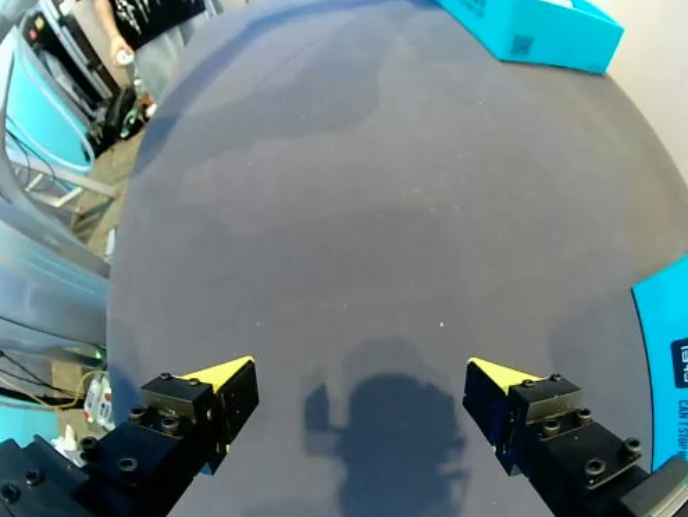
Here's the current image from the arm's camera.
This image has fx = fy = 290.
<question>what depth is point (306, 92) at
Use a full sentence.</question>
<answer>The distance between the lens and point (306, 92) is 37.3 centimeters.</answer>
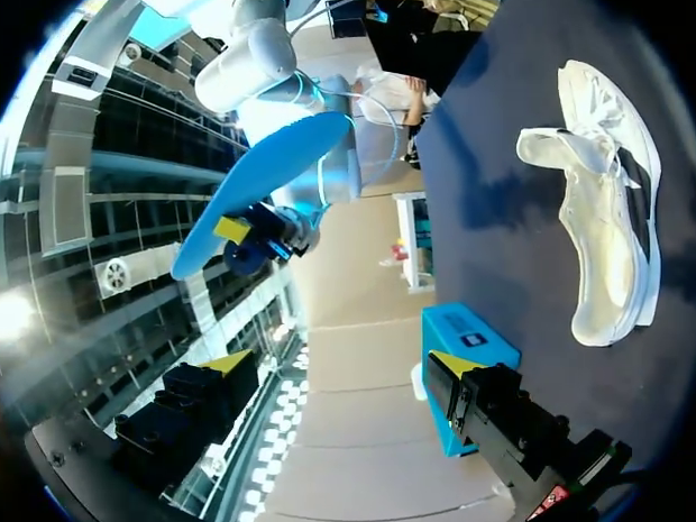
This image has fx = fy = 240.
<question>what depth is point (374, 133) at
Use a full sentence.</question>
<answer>The distance between the lens and point (374, 133) is 185.7 centimeters.</answer>
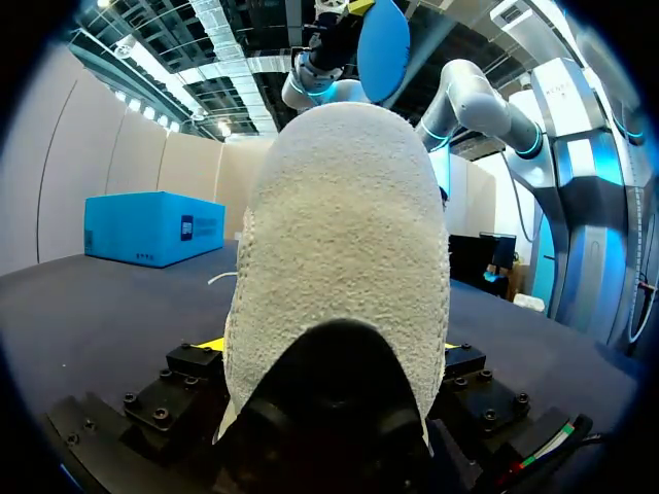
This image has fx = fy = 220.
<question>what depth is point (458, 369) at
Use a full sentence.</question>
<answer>The distance between the lens and point (458, 369) is 6.1 centimeters.</answer>
